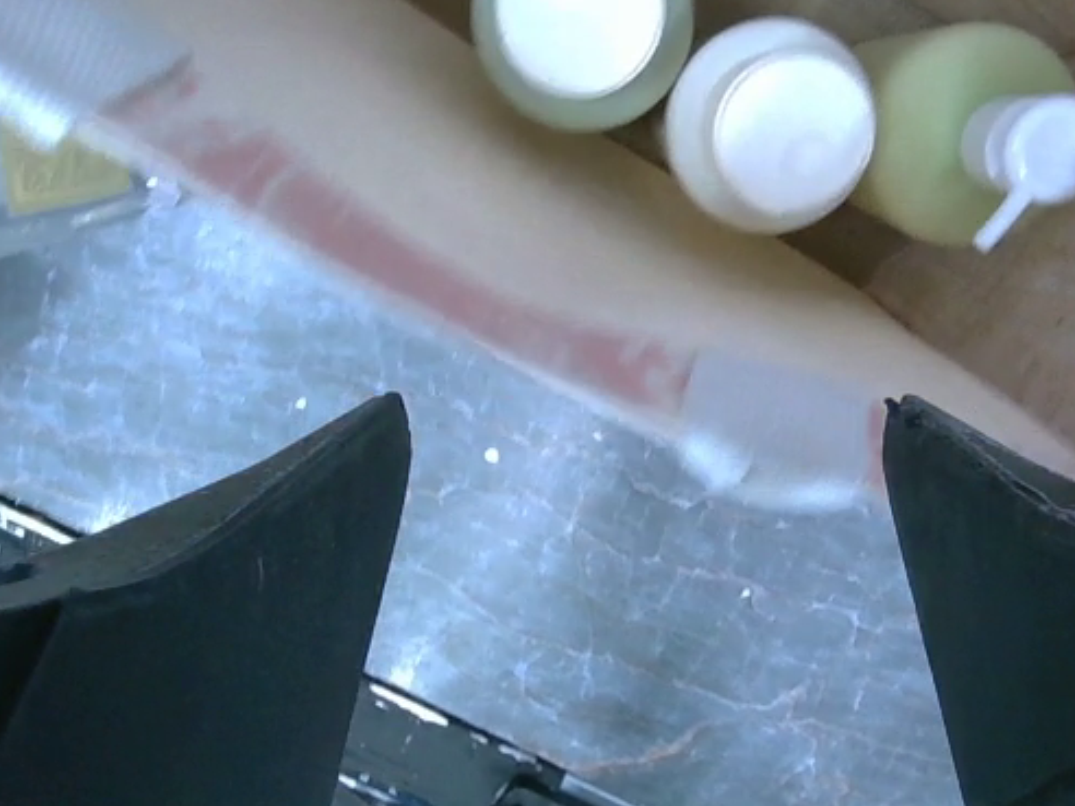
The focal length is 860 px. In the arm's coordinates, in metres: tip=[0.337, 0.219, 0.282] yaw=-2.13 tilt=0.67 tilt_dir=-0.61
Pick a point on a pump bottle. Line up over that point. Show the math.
Pump bottle: at (982, 151)
Where the gripper would land: (639, 395)
Gap right in the image ≈ 0.105 m
Gap up in the image ≈ 0.045 m
Image right, in the arm's axes = (cos(yaw), sin(yaw)) = (cos(-2.13), sin(-2.13)) = (-0.531, -0.848)
Image up, in the arm's axes = (-sin(yaw), cos(yaw)) = (0.848, -0.531)
Move = gap right × image right + gap up × image up = 0.105 × (-0.531, -0.848) + 0.045 × (0.848, -0.531) = (-0.018, -0.113) m
Goal = tip + move = (0.337, 0.219) + (-0.018, -0.113) = (0.319, 0.106) m
Distance to move = √((-0.018)² + (-0.113)²) = 0.114 m
Already lined up (within 0.02 m)? 0.114 ≥ 0.02, so no
